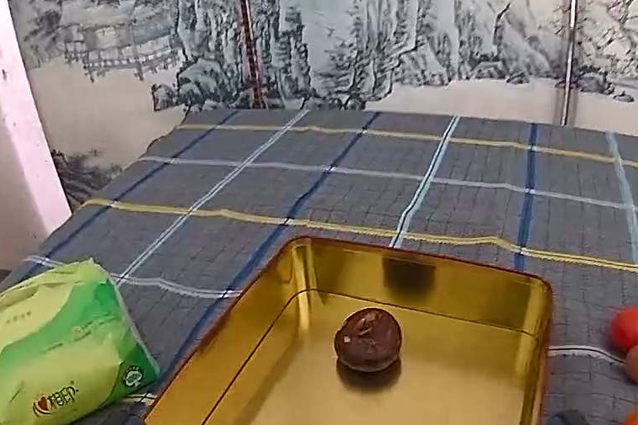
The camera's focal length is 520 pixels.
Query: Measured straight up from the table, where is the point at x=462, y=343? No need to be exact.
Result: About 0 centimetres.
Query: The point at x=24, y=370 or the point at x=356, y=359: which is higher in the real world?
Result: The point at x=24, y=370.
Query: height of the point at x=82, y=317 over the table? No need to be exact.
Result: About 5 centimetres.
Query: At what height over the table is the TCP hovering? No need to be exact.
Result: About 13 centimetres.
